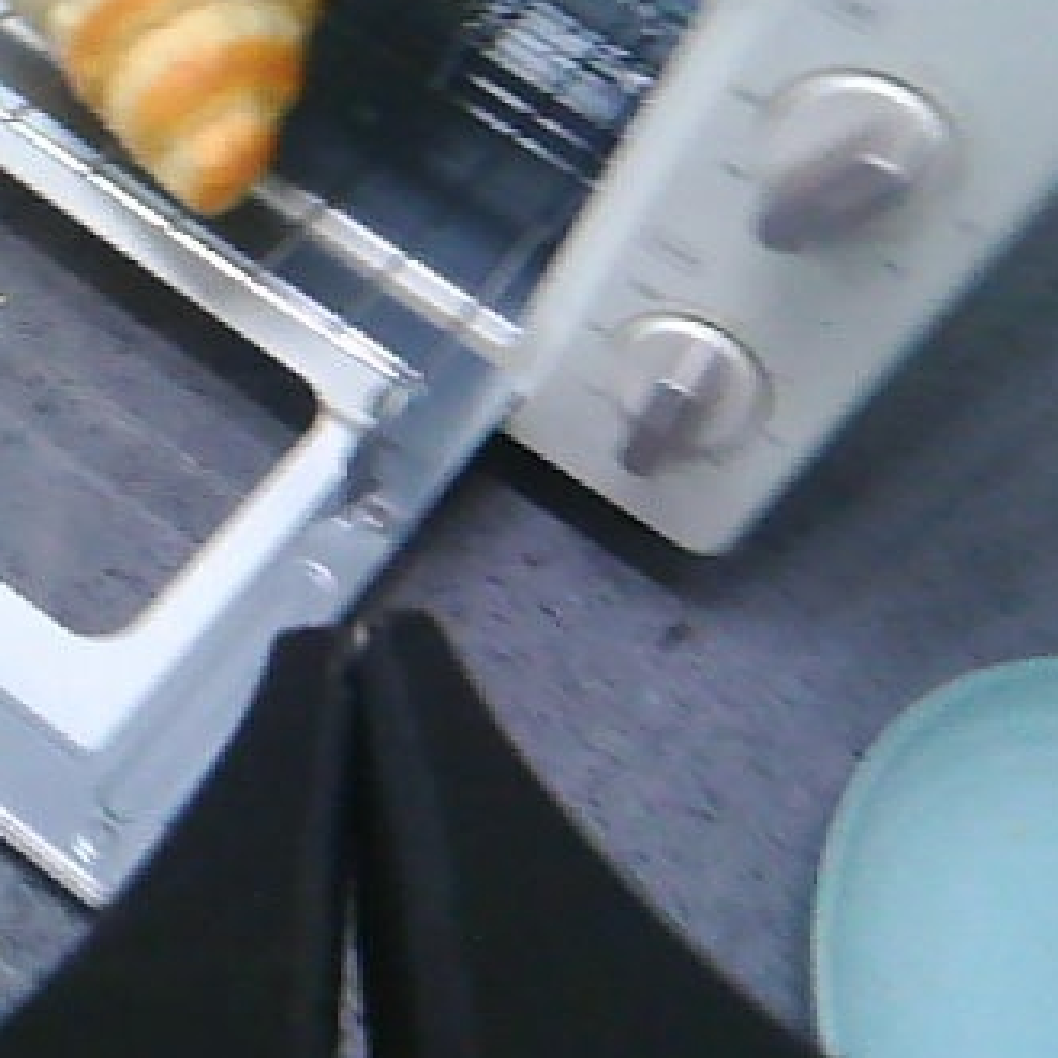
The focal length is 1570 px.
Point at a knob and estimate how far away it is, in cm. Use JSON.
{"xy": [853, 136], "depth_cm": 30.4}
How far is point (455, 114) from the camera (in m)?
0.475
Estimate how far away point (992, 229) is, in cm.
30.6
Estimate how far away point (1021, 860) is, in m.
0.395
